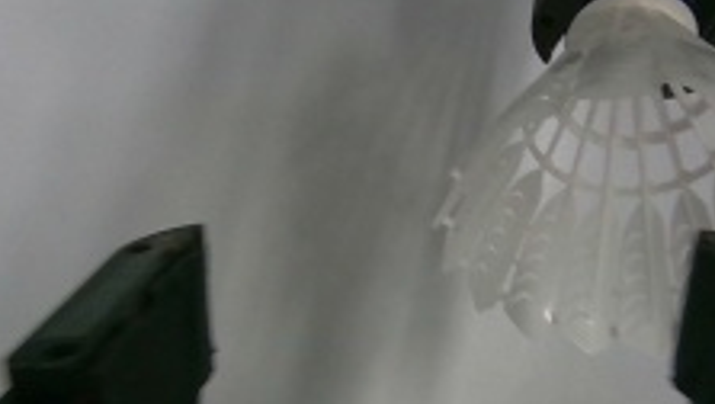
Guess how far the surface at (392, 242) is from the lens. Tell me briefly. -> 21.0 centimetres from the camera.
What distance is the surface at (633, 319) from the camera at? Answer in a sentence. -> It's roughly 12.8 centimetres from the lens.
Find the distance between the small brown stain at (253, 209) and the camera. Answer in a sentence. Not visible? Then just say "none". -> none
